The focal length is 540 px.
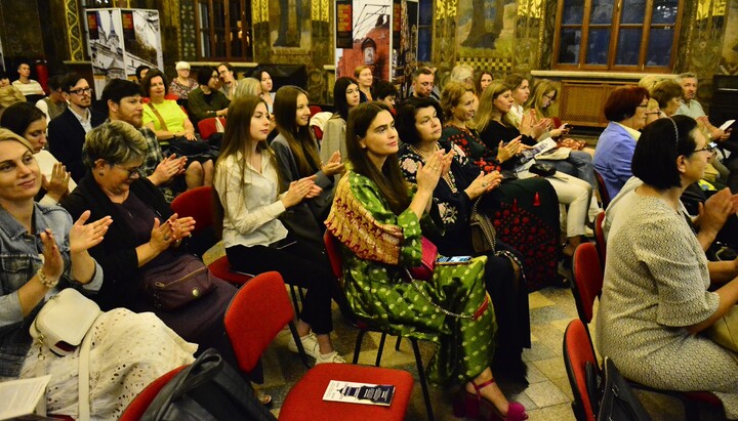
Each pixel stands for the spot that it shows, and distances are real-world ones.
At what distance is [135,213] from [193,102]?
4716mm

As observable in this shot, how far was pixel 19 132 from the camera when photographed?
3.40 m

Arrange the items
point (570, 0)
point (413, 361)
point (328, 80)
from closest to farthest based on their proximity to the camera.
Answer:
point (413, 361), point (570, 0), point (328, 80)

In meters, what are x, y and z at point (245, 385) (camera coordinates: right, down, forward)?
(-0.36, 0.51, 1.59)

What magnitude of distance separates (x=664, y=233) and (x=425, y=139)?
1494 mm

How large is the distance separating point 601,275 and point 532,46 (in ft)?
26.7

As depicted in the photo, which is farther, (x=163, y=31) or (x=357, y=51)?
(x=163, y=31)

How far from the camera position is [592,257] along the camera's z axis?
2.45 meters

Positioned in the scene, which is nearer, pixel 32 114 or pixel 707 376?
pixel 707 376

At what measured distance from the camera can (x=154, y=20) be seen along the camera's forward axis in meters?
9.48

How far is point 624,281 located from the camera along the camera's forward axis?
2.10 meters

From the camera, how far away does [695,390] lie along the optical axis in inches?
79.5

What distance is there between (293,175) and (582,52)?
7791 mm

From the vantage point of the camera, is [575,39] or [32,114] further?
[575,39]

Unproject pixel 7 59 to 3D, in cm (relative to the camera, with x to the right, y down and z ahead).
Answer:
(-805, -336, 1211)

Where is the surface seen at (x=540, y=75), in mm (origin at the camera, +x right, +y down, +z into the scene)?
(3088, -2433, 9773)

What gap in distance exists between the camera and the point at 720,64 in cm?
848

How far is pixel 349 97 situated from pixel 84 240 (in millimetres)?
3163

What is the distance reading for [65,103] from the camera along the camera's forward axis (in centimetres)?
544

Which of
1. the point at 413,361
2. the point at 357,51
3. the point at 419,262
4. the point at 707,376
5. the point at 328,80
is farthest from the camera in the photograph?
the point at 328,80

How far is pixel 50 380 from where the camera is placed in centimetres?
179

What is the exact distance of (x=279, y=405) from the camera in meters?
2.68

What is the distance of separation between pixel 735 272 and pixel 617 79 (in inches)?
306
